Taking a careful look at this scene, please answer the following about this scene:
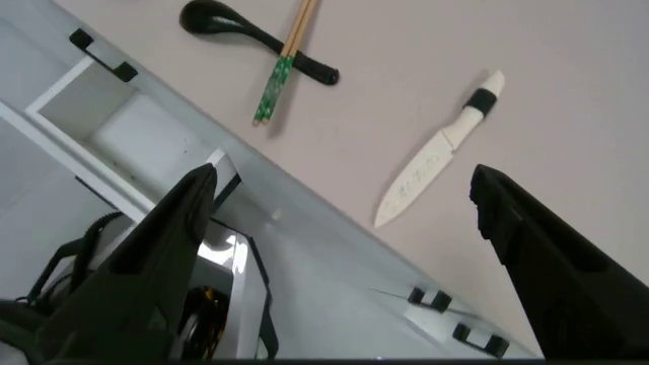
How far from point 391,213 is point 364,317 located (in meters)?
0.78

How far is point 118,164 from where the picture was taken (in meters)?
0.68

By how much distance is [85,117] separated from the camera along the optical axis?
646 millimetres

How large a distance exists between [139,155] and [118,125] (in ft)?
0.27

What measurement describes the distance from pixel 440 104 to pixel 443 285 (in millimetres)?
172

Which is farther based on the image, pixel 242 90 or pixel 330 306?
pixel 330 306

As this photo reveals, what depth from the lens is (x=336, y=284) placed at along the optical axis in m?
1.03

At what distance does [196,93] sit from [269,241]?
82.1 centimetres

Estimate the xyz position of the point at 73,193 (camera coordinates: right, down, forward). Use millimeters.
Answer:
(-802, 29, 1034)

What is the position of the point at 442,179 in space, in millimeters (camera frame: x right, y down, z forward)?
(107, -4, 313)

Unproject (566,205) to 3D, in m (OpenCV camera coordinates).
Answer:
(0.231, 0.021, 0.324)

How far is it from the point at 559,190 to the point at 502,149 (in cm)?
6.7

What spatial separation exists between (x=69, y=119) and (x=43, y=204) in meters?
0.61

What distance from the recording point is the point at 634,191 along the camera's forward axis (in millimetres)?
336

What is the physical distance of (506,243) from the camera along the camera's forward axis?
0.339 ft

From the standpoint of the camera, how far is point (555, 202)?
12.70 inches

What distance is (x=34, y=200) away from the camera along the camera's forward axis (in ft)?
3.33

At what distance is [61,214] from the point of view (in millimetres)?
1022

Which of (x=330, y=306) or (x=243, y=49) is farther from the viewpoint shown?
(x=330, y=306)

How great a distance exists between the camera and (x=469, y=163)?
1.049 feet

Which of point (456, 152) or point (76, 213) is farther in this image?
point (76, 213)
